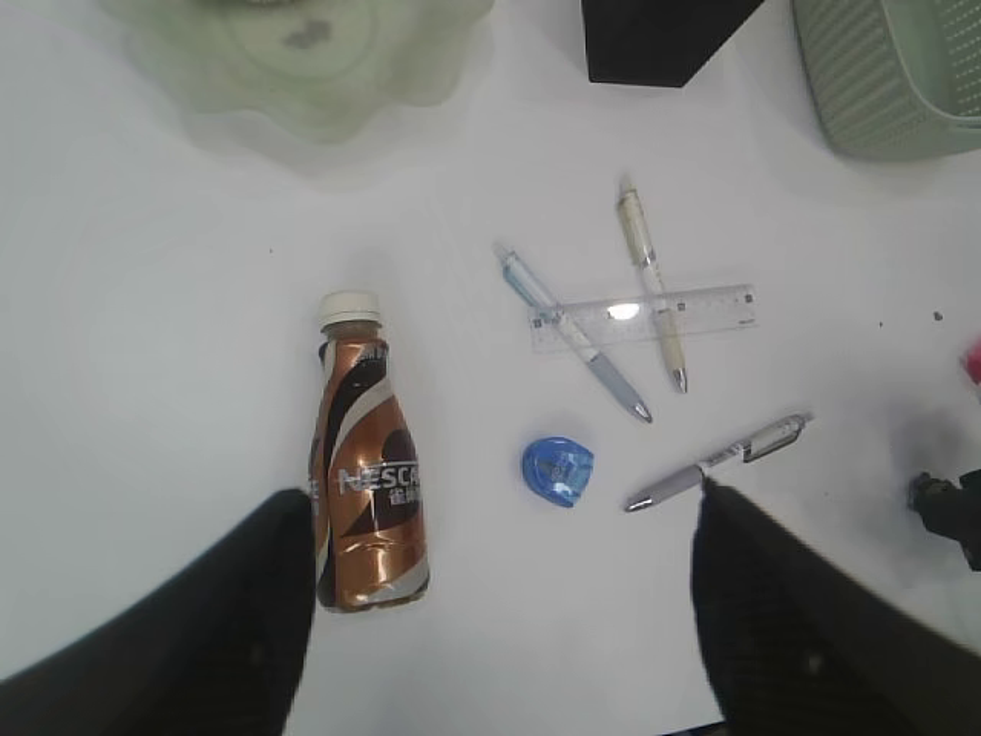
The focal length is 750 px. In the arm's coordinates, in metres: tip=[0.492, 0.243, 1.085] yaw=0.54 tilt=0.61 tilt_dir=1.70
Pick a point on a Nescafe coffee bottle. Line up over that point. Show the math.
Nescafe coffee bottle: at (365, 499)
Going straight down, the gripper lands at: (354, 500)
Gap right in the picture ~ 0.005 m
Gap up in the picture ~ 0.001 m
Picture right, in the arm's axes = (cos(yaw), sin(yaw)) = (cos(0.54), sin(0.54)) = (0.858, 0.514)
Picture up, in the arm's axes = (-sin(yaw), cos(yaw)) = (-0.514, 0.858)
Move = gap right * picture right + gap up * picture up = 0.005 * (0.858, 0.514) + 0.001 * (-0.514, 0.858) = (0.004, 0.003) m
Target = tip + move = (0.492, 0.243) + (0.004, 0.003) = (0.496, 0.246) m
Length of the move = sqrt(0.004**2 + 0.003**2) = 0.005 m
Lined up before moving (within 0.02 m)? 0.005 < 0.02, so yes
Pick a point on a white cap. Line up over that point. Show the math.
White cap: at (342, 305)
Going straight down, the gripper lands at: (354, 500)
Gap right in the picture ~ -0.010 m
Gap up in the picture ~ 0.102 m
Picture right, in the arm's axes = (cos(yaw), sin(yaw)) = (cos(0.54), sin(0.54)) = (0.858, 0.514)
Picture up, in the arm's axes = (-sin(yaw), cos(yaw)) = (-0.514, 0.858)
Move = gap right * picture right + gap up * picture up = -0.010 * (0.858, 0.514) + 0.102 * (-0.514, 0.858) = (-0.061, 0.082) m
Target = tip + move = (0.492, 0.243) + (-0.061, 0.082) = (0.431, 0.325) m
Length of the move = sqrt((-0.061)**2 + 0.082**2) = 0.102 m
Lined up before moving (within 0.02 m)? 0.102 >= 0.02, so no
